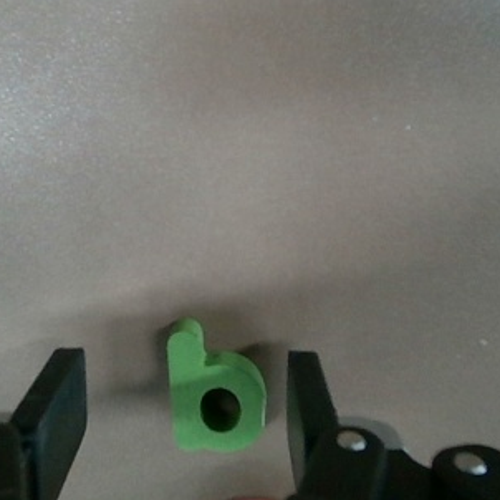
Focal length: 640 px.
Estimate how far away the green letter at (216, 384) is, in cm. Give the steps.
Physical span ≈ 2.4 cm
Edge pixels: (170, 388), (264, 380)
Apparent span = √((264 - 170)² + (388 - 380)²) = 94 px
Distance from the camera = focal length · physical span / apparent span = 640 · 2.4 / 94 = 16.3 cm
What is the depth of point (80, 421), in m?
0.158
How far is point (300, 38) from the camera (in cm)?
15.5
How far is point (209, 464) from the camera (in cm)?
17.3
